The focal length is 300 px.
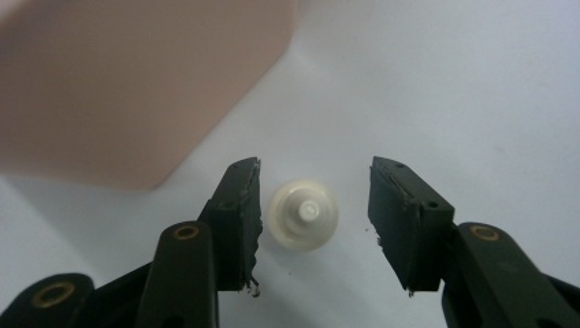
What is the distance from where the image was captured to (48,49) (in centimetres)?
7.1

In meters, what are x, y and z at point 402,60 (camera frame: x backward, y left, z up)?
(-0.192, -0.074, 0.067)

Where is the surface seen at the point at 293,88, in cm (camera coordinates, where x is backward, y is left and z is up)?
(-18.8, -0.2, 4.8)

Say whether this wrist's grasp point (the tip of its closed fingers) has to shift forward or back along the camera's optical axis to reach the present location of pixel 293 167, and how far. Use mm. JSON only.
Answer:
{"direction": "forward", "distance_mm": 67}

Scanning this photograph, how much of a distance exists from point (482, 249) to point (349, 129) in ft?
0.421

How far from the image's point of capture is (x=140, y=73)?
0.100 metres

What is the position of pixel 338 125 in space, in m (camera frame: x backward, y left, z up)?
(-0.184, -0.030, 0.024)

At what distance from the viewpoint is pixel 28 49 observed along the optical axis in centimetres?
6.7

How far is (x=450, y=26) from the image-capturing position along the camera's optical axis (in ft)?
0.647

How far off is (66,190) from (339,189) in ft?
0.535

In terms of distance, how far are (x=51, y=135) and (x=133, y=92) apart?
0.093 feet

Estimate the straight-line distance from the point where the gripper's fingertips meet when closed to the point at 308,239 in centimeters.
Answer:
4.5

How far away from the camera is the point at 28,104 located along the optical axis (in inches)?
3.04

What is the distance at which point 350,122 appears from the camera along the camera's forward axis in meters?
0.185

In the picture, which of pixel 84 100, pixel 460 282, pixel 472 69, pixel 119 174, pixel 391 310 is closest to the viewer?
pixel 460 282

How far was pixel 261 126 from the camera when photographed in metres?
0.184

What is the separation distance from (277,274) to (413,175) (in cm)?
10.9

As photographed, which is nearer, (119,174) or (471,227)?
(471,227)

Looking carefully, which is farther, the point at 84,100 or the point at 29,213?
the point at 29,213

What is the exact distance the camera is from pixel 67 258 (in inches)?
6.66

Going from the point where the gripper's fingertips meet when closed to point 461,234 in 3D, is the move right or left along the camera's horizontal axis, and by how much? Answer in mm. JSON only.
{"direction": "right", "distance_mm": 30}

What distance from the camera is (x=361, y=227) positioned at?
173 millimetres

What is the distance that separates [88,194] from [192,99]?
0.096 metres

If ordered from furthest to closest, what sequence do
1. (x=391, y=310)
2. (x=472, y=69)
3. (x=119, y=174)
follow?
1. (x=472, y=69)
2. (x=391, y=310)
3. (x=119, y=174)

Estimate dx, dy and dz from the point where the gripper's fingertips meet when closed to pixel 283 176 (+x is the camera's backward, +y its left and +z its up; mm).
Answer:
(-66, 12, -1)

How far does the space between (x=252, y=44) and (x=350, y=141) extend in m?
0.080

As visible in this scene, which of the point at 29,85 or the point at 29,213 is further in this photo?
the point at 29,213
